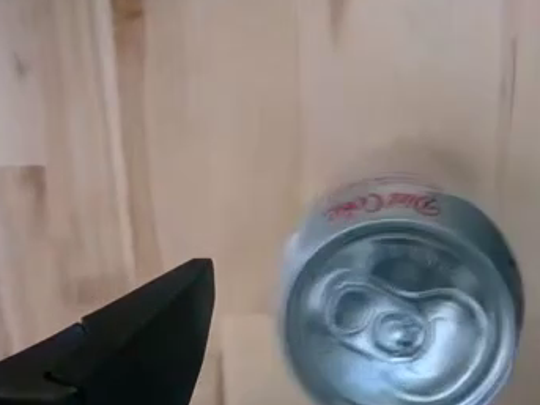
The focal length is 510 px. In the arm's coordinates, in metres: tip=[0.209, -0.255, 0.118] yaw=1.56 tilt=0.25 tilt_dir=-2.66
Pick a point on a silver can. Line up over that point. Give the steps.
Silver can: pixel (400, 309)
Spot straight below the gripper: (370, 260)
Gap right in the picture ≈ 0.007 m
Gap up in the picture ≈ -0.013 m
Picture right, in the arm's axes = (cos(yaw), sin(yaw)) = (cos(1.56), sin(1.56)) = (0.011, 1.000)
Picture up, in the arm's axes = (-sin(yaw), cos(yaw)) = (-1.000, 0.011)
Move = gap right * picture right + gap up * picture up = 0.007 * (0.011, 1.000) + (-0.013) * (-1.000, 0.011) = (0.013, 0.007) m
Target = tip + move = (0.209, -0.255) + (0.013, 0.007) = (0.222, -0.248) m
Distance to move = sqrt(0.013^2 + 0.007^2) = 0.015 m
Lined up to begin with (within 0.02 m)? 0.015 < 0.02, so yes
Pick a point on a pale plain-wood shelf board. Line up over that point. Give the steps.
Pale plain-wood shelf board: pixel (114, 73)
Spot straight below the gripper: (370, 260)
Gap right in the picture ≈ -0.128 m
Gap up in the picture ≈ 0.060 m
Picture right, in the arm's axes = (cos(yaw), sin(yaw)) = (cos(1.56), sin(1.56)) = (0.011, 1.000)
Picture up, in the arm's axes = (-sin(yaw), cos(yaw)) = (-1.000, 0.011)
Move = gap right * picture right + gap up * picture up = -0.128 * (0.011, 1.000) + 0.060 * (-1.000, 0.011) = (-0.061, -0.127) m
Target = tip + move = (0.209, -0.255) + (-0.061, -0.127) = (0.148, -0.382) m
Distance to move = sqrt((-0.061)^2 + (-0.127)^2) = 0.141 m
Lined up to begin with (within 0.02 m)? 0.141 >= 0.02, so no
